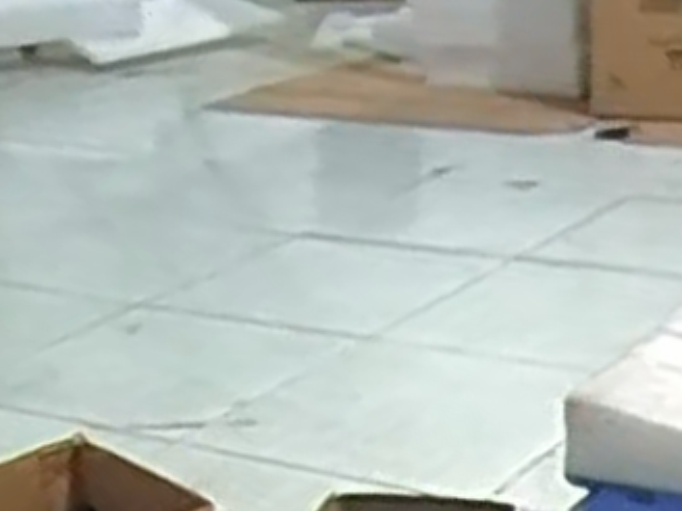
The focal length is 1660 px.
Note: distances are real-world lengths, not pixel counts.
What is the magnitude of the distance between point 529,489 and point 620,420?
651 mm

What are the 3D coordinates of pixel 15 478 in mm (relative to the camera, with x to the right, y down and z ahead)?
(-294, 201, 1488)

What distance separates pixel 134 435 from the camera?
188.8 cm

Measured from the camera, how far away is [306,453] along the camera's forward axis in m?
1.819

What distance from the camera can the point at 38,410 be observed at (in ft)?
6.682

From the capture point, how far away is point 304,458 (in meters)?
1.806

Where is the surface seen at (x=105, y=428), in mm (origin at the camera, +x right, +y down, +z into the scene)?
(-271, 199, 1899)

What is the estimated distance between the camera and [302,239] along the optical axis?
9.037 feet

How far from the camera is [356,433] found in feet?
6.264

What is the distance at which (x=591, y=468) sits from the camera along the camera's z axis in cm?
107.6

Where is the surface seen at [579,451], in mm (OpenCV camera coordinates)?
(154, 127, 1071)

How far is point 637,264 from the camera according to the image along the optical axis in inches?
96.46

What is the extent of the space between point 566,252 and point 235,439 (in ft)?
2.802

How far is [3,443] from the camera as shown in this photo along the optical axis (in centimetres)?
199.9

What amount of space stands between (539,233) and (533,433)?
79.3 cm
